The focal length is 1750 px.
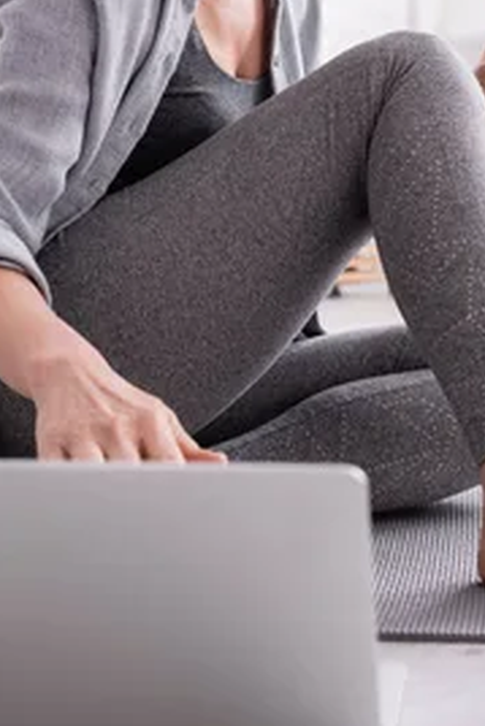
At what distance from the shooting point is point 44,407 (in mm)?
876

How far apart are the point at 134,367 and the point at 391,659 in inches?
11.4

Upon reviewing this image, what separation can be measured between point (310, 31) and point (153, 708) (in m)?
0.76

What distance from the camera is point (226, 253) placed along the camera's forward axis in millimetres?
1174

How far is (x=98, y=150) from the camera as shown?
1.17 meters

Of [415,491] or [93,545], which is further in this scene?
[415,491]

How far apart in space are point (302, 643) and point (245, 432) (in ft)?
2.28

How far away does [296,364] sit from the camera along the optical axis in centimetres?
143

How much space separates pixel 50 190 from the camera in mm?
1066

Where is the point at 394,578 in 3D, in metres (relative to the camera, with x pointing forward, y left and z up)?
(1.23, -0.10, -0.15)

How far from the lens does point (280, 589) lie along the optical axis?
716 millimetres

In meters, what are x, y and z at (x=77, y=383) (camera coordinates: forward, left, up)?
(0.87, 0.08, -0.01)

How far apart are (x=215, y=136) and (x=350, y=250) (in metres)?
0.12

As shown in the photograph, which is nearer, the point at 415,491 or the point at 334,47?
the point at 415,491

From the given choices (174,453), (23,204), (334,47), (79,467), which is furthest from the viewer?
(334,47)

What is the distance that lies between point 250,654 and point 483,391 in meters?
0.38

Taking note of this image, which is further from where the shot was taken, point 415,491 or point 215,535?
point 415,491

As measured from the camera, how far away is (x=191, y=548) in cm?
71

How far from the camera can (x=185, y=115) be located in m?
1.27

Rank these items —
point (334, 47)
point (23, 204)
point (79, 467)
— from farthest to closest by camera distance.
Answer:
point (334, 47) → point (23, 204) → point (79, 467)

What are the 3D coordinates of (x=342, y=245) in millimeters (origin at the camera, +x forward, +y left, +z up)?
(1203, -69, 81)

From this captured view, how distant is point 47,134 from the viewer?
3.52ft

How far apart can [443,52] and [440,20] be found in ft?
15.6
